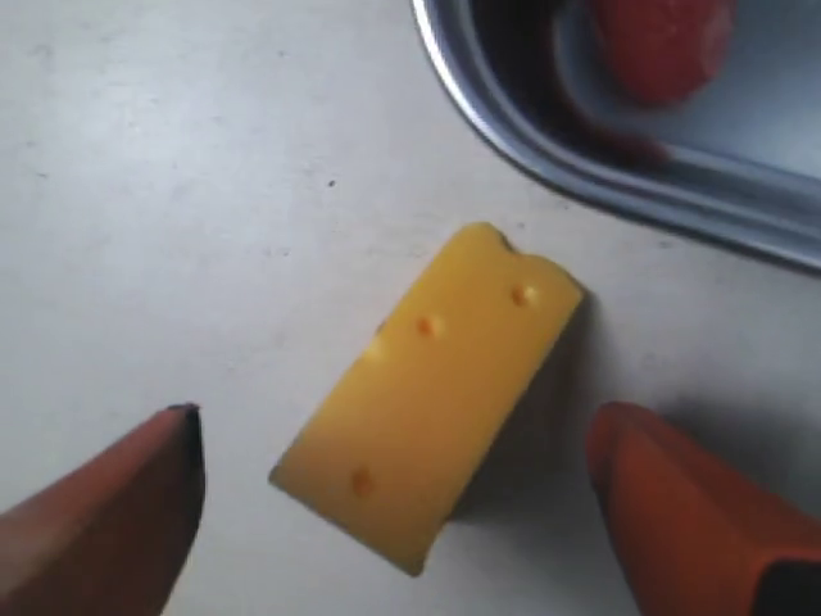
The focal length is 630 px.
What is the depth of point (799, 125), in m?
0.125
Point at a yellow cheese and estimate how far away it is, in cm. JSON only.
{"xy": [386, 456], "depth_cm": 11.8}
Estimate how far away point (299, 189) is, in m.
0.160
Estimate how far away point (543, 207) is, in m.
0.143
